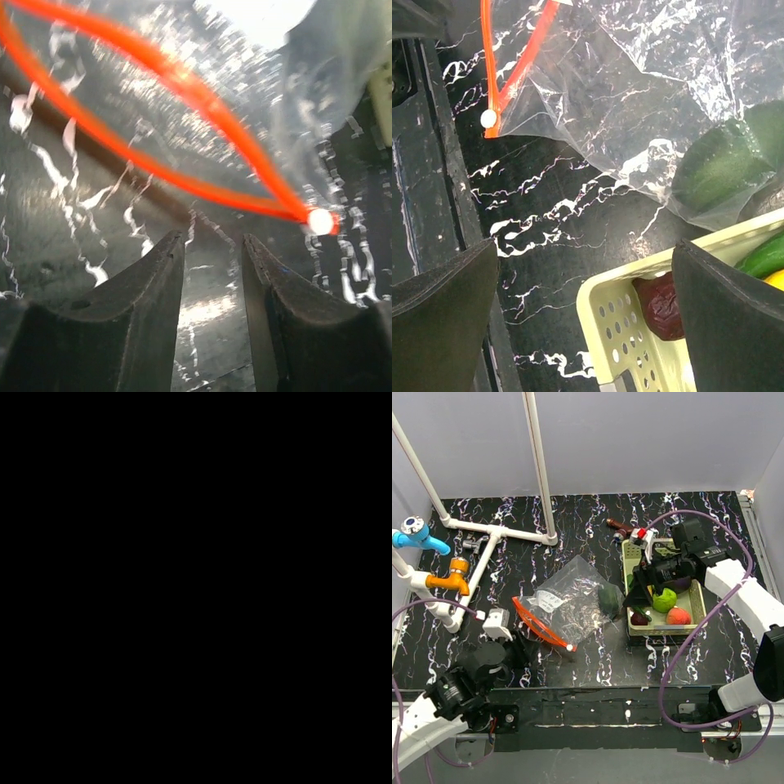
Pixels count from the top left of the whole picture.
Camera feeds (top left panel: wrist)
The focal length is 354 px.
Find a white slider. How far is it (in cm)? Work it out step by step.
Location: (320, 220)
Opposite edges: (320, 208), (320, 235)
Apparent size = 235 - 208 = 27 px
True size ≈ 1.6 cm
Depth = focal length * true size / apparent size = 354 * 1.6 / 27 = 21.0 cm
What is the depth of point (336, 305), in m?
0.077
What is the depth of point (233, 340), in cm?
23.9
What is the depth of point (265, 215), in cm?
26.9
